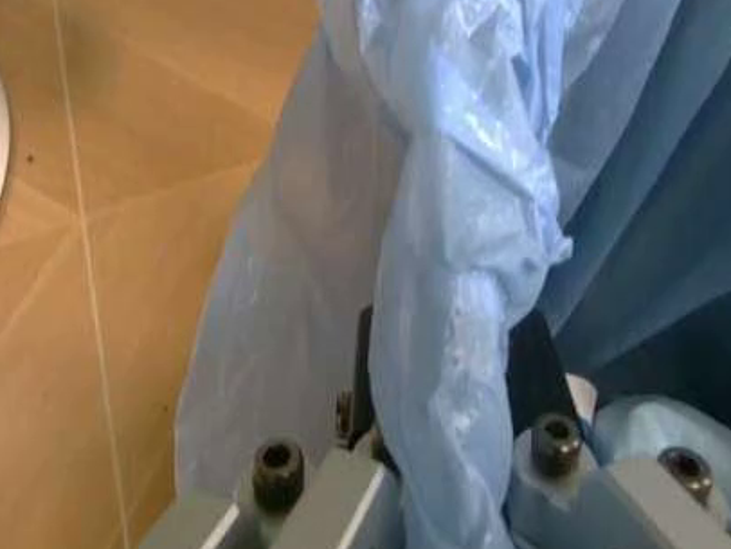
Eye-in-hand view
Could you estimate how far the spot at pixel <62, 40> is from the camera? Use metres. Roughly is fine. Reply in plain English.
In this image, the depth of the spot at pixel <62, 40> is roughly 0.56 metres.

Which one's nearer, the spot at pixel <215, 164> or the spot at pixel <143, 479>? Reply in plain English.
Of the spot at pixel <215, 164> and the spot at pixel <143, 479>, the shallower in depth is the spot at pixel <143, 479>.

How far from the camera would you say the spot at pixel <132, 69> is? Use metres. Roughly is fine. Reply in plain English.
The spot at pixel <132, 69> appears at a camera distance of 0.55 metres.

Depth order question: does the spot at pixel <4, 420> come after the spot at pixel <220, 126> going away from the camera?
no

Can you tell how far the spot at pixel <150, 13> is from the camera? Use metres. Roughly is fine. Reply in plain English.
The depth at the spot at pixel <150, 13> is 0.58 metres.

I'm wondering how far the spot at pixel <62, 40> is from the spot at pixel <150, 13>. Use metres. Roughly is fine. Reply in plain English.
Straight-line distance, the spot at pixel <150, 13> to the spot at pixel <62, 40>: 0.08 metres.

